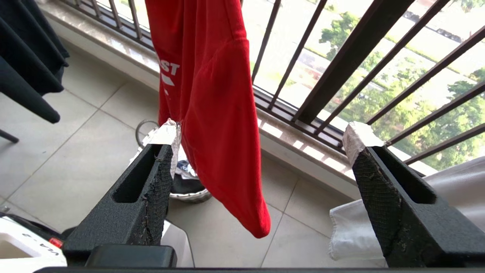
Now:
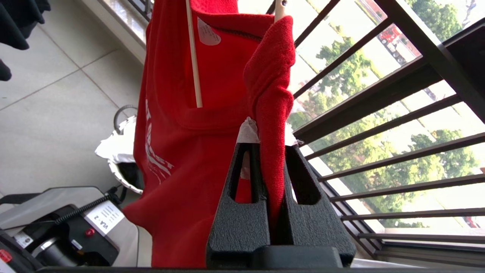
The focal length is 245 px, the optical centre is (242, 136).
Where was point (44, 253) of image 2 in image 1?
out of view
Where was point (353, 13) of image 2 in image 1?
out of view
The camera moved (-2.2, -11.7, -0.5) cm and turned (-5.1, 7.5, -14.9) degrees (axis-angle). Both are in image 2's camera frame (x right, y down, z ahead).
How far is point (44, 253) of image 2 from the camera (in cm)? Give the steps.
Match in image 1: out of view, so can't triangulate
Depth ≈ 83.6 cm
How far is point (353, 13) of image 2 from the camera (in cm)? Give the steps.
Match in image 1: out of view, so can't triangulate
Depth ≈ 64.4 cm
